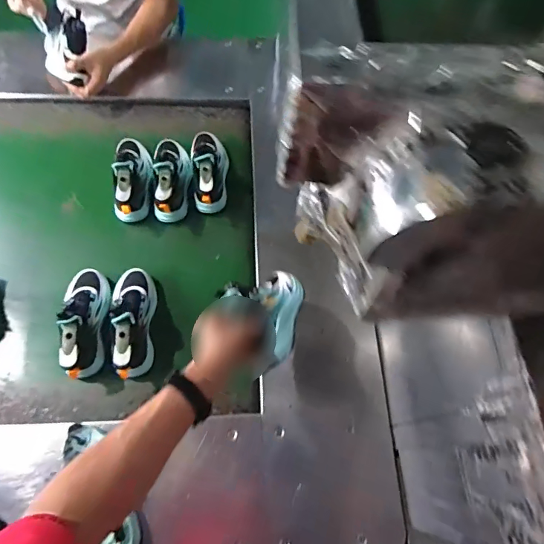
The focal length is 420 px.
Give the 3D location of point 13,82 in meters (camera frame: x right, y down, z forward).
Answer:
(-0.645, -0.471, 1.038)

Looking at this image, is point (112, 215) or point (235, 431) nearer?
point (235, 431)

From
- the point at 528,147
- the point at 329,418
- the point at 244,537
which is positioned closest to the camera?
the point at 528,147

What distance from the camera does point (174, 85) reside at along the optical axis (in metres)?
1.18

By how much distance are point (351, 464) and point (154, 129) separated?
914 millimetres

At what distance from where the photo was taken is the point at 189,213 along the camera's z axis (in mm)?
971

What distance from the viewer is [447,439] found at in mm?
584

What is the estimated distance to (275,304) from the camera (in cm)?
66.8

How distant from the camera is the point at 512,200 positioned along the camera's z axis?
22.8 centimetres

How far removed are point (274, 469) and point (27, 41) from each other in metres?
1.26

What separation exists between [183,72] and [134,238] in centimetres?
52.3

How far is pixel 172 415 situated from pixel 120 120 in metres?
0.85

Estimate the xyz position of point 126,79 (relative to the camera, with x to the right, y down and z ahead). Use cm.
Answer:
(-39.4, -52.1, 113.0)

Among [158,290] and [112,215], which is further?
[112,215]

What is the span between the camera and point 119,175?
88.7cm

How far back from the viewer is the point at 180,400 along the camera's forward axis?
0.47 meters

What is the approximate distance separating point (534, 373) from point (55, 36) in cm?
118.7

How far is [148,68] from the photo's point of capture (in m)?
1.14

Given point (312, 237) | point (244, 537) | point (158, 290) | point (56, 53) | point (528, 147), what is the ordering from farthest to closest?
point (56, 53)
point (158, 290)
point (244, 537)
point (312, 237)
point (528, 147)

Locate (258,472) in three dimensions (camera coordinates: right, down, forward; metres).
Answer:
(-0.023, 0.357, 0.743)

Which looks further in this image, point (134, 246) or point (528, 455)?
point (134, 246)

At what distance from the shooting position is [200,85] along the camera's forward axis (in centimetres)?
119.3

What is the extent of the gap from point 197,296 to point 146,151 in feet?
1.25
